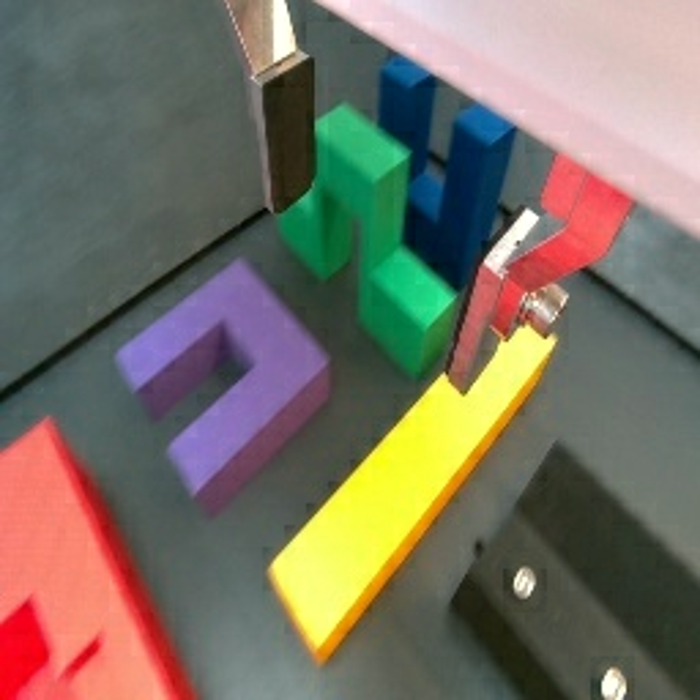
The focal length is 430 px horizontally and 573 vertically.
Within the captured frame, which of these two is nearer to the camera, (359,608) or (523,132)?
(359,608)

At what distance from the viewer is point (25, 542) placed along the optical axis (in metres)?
0.195

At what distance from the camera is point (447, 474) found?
229 millimetres

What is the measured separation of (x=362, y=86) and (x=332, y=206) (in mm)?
166

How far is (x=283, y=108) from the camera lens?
0.408 ft

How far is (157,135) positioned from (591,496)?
1.149 feet

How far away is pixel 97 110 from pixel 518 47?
0.337m

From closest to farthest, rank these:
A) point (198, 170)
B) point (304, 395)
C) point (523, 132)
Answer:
point (304, 395) < point (198, 170) < point (523, 132)

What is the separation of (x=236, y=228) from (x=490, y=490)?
262mm

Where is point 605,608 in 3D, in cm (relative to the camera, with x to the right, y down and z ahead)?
(13.9, 10.1, 22.4)

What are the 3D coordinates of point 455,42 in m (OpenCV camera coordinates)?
(0.019, -0.038, 0.070)

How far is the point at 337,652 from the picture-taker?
22.3 centimetres

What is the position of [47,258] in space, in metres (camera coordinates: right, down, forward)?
(-0.208, -0.050, 0.300)

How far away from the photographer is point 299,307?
334mm

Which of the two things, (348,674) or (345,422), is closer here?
(348,674)

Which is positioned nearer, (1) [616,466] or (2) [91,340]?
(1) [616,466]

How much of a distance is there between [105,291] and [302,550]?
22.1cm

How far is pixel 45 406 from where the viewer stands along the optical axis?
293mm

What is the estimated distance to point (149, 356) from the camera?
27.5cm

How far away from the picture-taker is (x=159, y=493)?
26.3 centimetres

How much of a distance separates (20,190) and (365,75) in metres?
0.303

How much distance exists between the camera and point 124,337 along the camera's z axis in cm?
32.2

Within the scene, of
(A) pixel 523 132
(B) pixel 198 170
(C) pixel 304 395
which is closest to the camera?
(C) pixel 304 395
